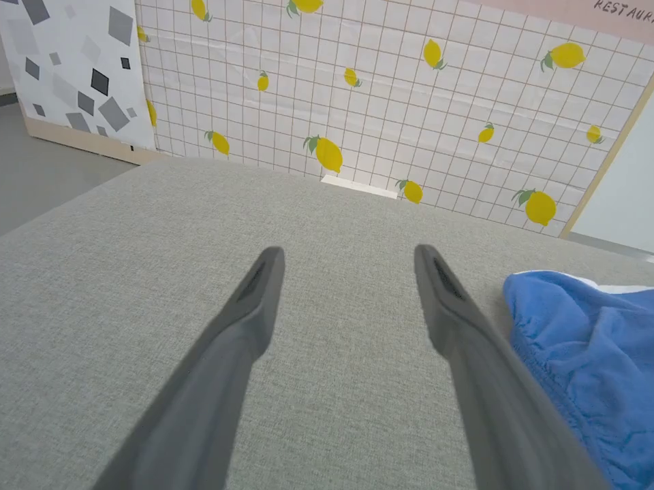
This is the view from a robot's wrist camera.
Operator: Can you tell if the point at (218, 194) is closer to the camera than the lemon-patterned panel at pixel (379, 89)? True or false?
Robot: true
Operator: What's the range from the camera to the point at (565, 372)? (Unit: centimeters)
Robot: 20.4 cm
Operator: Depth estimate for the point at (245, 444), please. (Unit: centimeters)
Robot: 17.7 cm
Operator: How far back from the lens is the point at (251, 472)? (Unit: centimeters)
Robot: 16.8 cm
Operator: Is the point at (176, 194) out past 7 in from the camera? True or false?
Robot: true
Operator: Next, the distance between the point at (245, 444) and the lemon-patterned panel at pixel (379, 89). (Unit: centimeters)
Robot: 81.6 cm
